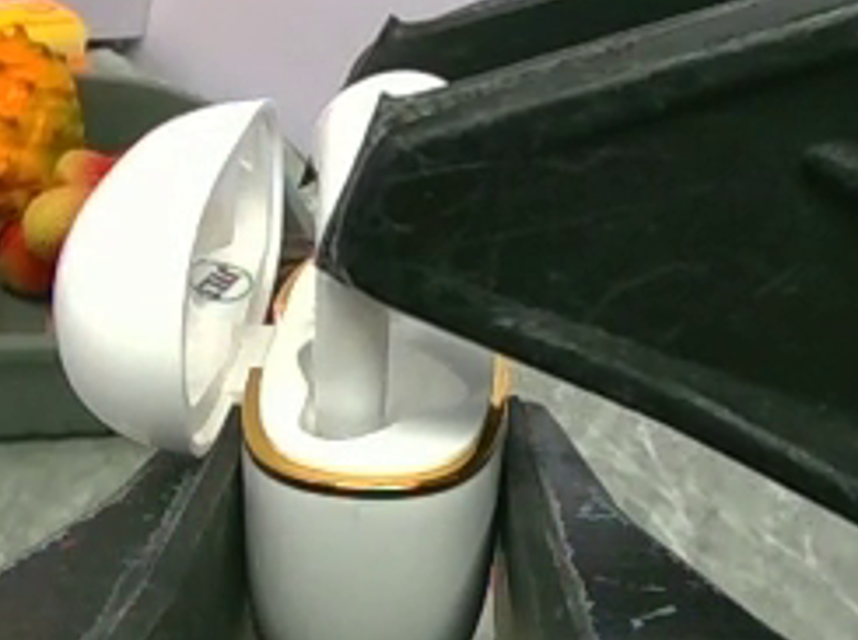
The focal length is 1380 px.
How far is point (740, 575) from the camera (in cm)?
62.9
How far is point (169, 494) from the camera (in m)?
0.112
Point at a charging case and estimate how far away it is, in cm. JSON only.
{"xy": [372, 519], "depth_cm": 11.1}
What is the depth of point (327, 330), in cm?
11.3
